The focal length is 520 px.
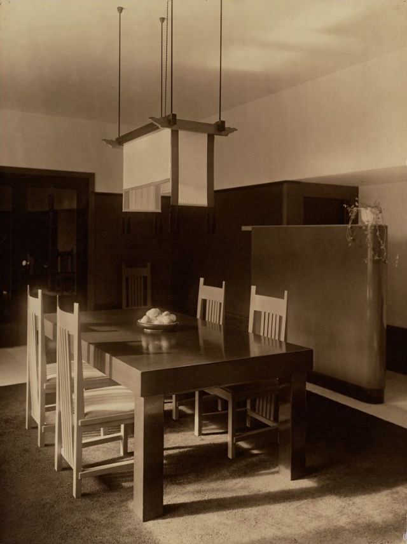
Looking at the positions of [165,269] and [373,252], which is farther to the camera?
[165,269]

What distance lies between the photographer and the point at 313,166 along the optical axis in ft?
17.2

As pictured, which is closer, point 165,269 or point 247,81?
point 247,81

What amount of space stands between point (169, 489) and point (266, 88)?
13.7 ft

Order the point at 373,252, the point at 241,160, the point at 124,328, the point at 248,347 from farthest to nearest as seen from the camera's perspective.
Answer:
the point at 241,160 → the point at 373,252 → the point at 124,328 → the point at 248,347

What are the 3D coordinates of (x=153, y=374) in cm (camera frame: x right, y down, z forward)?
(-24, 49, 251)

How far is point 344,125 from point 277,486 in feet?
11.0

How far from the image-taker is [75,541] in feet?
7.77

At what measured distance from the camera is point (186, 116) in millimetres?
6789

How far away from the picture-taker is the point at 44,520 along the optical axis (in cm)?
254

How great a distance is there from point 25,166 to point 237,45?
3.51 m

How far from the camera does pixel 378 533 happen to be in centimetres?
246

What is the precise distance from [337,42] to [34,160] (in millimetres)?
4110

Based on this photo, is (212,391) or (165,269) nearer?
(212,391)

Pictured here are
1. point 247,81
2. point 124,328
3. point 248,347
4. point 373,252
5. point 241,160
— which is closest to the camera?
point 248,347

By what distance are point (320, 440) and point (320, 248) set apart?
192cm

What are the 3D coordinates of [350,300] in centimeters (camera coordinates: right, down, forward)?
(129, 25, 459)

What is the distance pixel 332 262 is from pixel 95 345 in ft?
8.34

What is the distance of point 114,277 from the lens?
7.27 metres

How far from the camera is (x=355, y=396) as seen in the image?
14.9 ft

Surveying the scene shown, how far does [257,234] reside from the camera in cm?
571

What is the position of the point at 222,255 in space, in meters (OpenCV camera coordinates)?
(0.24, -0.21, 6.51)

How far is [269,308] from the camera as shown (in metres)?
3.61
